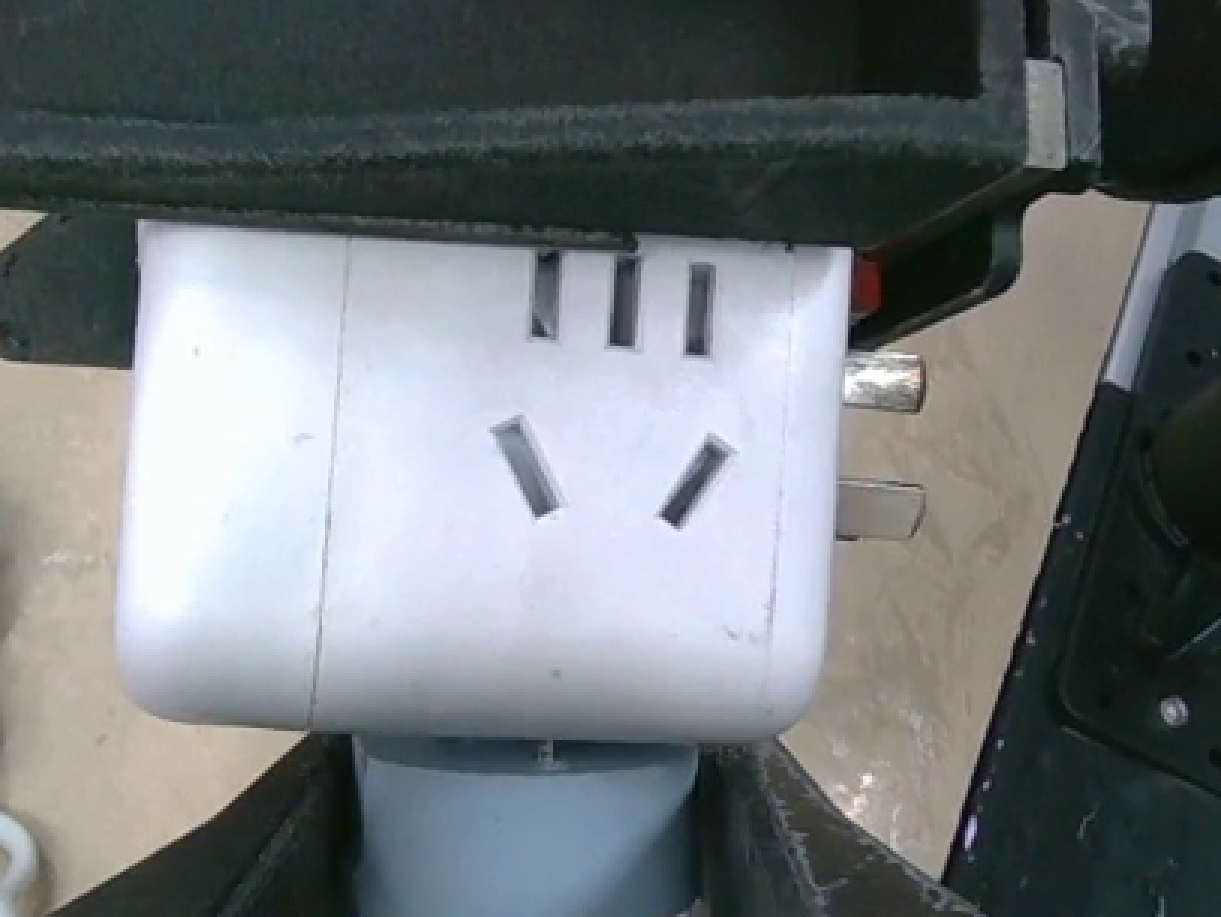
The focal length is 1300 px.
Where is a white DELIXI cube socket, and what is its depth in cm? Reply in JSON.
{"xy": [479, 512], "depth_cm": 10.2}
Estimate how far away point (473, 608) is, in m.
0.102
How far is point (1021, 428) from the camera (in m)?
0.445
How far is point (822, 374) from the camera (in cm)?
10.6
